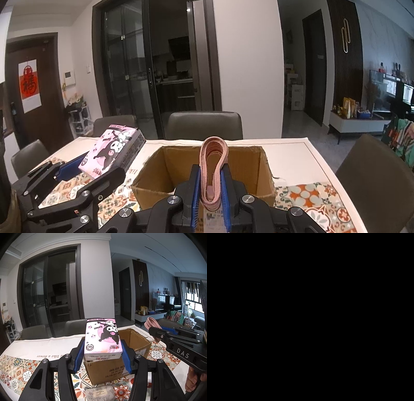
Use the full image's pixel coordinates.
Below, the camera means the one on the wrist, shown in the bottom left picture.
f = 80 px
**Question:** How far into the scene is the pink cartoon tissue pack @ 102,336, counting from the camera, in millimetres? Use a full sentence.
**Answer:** The pink cartoon tissue pack @ 102,336 appears at a camera distance of 109 mm.

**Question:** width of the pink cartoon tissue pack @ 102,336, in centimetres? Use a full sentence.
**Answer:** For the pink cartoon tissue pack @ 102,336, the width is 4.8 cm.

